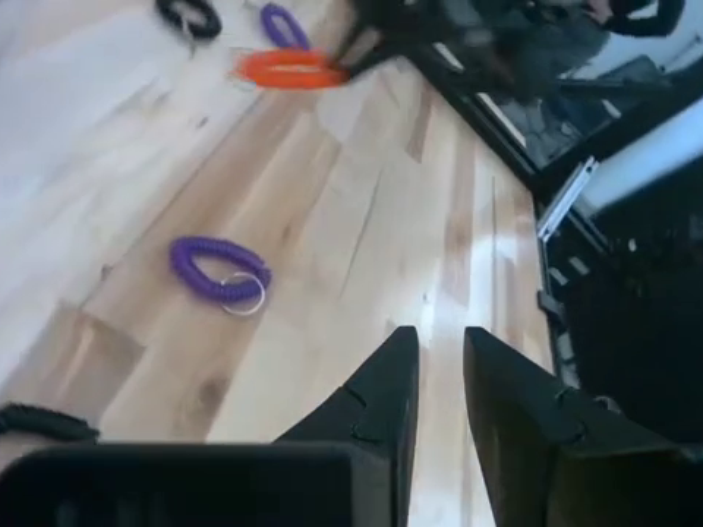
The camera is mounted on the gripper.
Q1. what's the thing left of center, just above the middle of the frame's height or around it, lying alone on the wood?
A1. purple coiled keychain with a metal ring

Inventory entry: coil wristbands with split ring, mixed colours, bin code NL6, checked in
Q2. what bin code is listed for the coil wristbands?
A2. The coil wristbands are listed under bin code NL6.

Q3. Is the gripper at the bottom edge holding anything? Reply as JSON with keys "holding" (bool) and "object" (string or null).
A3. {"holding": false, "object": null}

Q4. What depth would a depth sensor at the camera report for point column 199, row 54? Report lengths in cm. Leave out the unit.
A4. 37.0

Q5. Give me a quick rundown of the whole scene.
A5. A wrist camera looks at a light wooden tabletop with several coiled loops scattered on it, in purple, orange and black. Two dark gripper jaws show at the bottom, and another dark tool or arm reaches in at the top near the orange loop. The right side past the table edge is dark and cluttered.

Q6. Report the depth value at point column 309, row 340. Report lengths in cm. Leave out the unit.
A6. 30.5

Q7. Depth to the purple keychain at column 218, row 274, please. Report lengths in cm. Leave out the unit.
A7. 28.4

